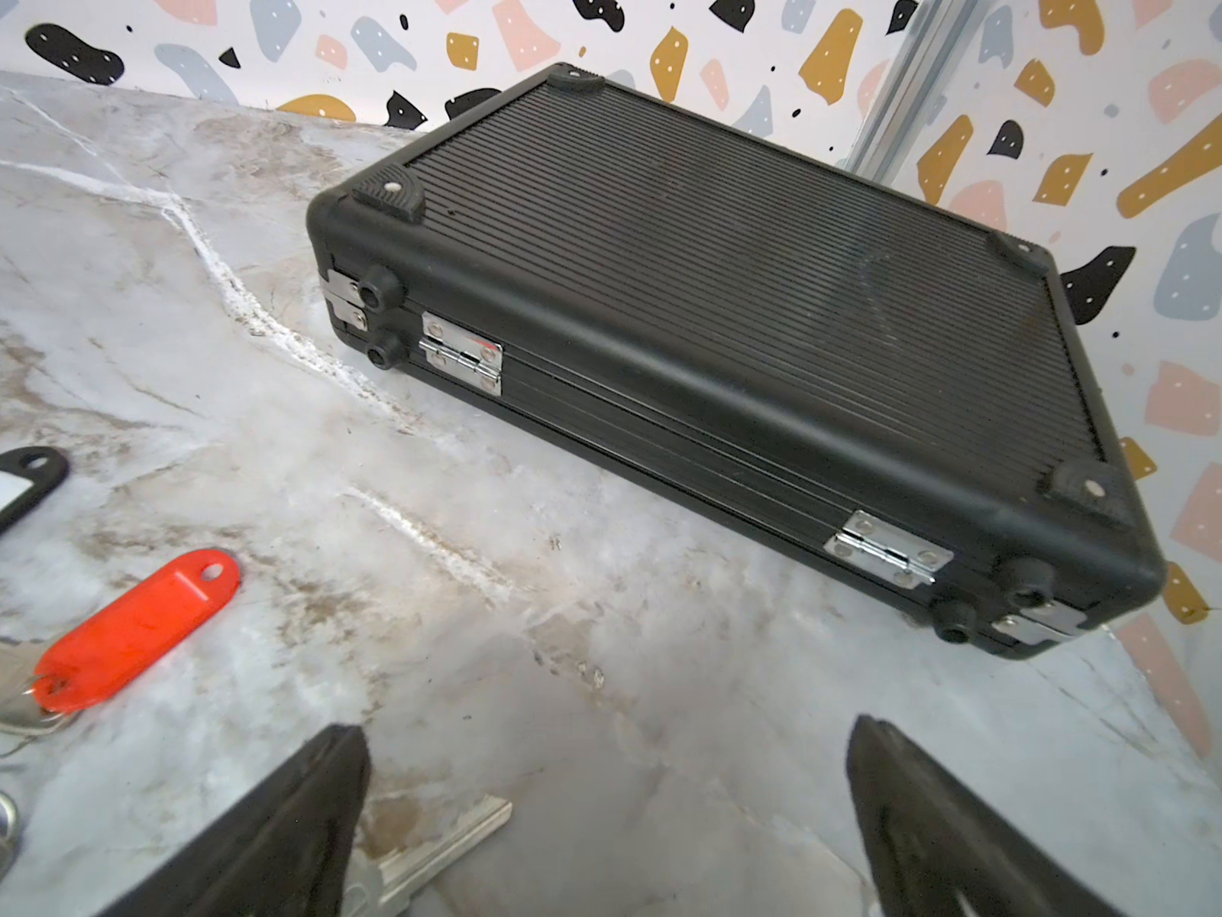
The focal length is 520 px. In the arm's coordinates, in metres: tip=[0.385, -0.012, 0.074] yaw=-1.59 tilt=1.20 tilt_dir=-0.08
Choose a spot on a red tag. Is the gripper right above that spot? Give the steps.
Red tag: at (120, 641)
Going straight down, the gripper lands at: (576, 811)
Error right in the image ≈ -0.129 m
Error up in the image ≈ 0.032 m
Image right, in the arm's axes = (cos(yaw), sin(yaw)) = (cos(-1.59), sin(-1.59)) = (-0.019, -1.000)
Image up, in the arm's axes = (-sin(yaw), cos(yaw)) = (1.000, -0.019)
Move = error right · image right + error up · image up = -0.129 · (-0.019, -1.000) + 0.032 · (1.000, -0.019) = (0.034, 0.128) m
New position = tip + move = (0.385, -0.012) + (0.034, 0.128) = (0.419, 0.116) m
Distance to move = √(0.034² + 0.128²) = 0.132 m
Lined up (within 0.02 m)? 0.132 ≥ 0.02, so no
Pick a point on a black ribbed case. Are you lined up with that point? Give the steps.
Black ribbed case: at (777, 338)
Going straight down, the gripper lands at: (576, 811)
Error right in the image ≈ 0.056 m
Error up in the image ≈ 0.123 m
Image right, in the arm's axes = (cos(yaw), sin(yaw)) = (cos(-1.59), sin(-1.59)) = (-0.019, -1.000)
Image up, in the arm's axes = (-sin(yaw), cos(yaw)) = (1.000, -0.019)
Move = error right · image right + error up · image up = 0.056 · (-0.019, -1.000) + 0.123 · (1.000, -0.019) = (0.122, -0.058) m
New position = tip + move = (0.385, -0.012) + (0.122, -0.058) = (0.507, -0.070) m
Distance to move = √(0.122² + (-0.058)²) = 0.135 m
Lined up (within 0.02 m)? 0.135 ≥ 0.02, so no
